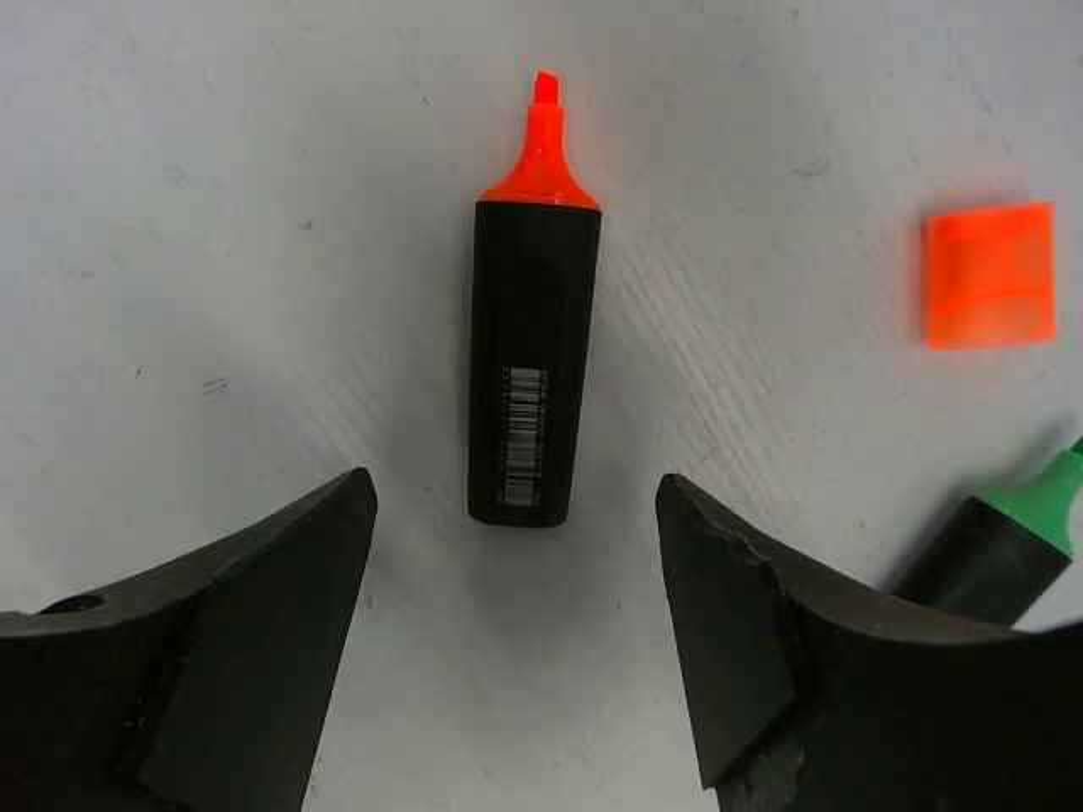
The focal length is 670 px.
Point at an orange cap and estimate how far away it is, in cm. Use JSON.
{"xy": [990, 254], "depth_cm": 14.5}
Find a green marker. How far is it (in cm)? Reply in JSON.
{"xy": [1002, 548], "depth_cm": 15.3}
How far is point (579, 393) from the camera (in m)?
0.153
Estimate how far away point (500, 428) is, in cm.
15.1
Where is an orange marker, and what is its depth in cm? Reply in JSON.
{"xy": [535, 220], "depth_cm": 13.9}
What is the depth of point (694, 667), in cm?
11.7
